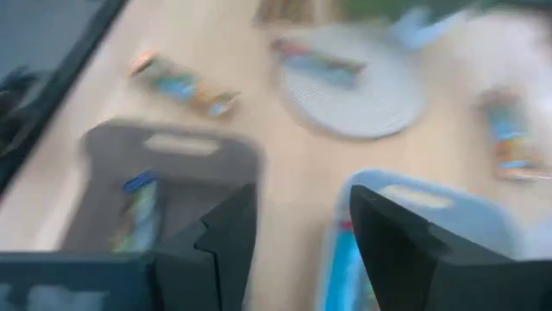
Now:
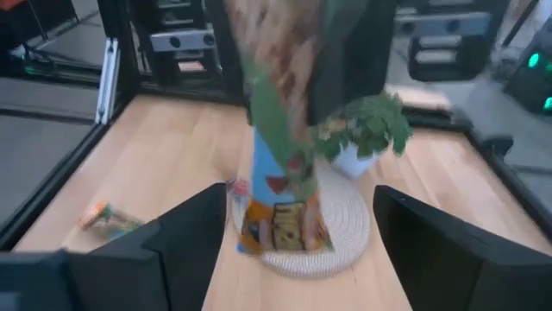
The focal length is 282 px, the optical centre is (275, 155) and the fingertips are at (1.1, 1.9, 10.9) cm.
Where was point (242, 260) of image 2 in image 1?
[296, 127]
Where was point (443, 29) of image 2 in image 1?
out of view
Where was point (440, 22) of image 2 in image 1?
out of view
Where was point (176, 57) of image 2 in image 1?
out of view
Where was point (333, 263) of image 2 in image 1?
[380, 130]
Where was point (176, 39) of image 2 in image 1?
out of view
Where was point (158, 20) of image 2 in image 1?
out of view
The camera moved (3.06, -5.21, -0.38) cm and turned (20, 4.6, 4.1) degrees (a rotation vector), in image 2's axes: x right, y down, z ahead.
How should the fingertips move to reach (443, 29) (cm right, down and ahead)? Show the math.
In image 1: out of view, so can't triangulate
Depth: about 14.0 cm
Right of the camera: about 8.5 cm
Down from the camera: about -6.3 cm
Offset = (right, down, depth) - fingertips = (8.5, -6.3, 14.0) - (1.1, 1.9, 10.9) = (7.4, -8.2, 3.1) cm
Would closing now pinch that exact spot? no
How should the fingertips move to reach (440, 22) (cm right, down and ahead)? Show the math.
In image 1: out of view, so can't triangulate
Depth: about 13.8 cm
Right of the camera: about 8.2 cm
Down from the camera: about -6.6 cm
Offset = (right, down, depth) - fingertips = (8.2, -6.6, 13.8) - (1.1, 1.9, 10.9) = (7.1, -8.5, 2.9) cm
Would closing now pinch that exact spot? no
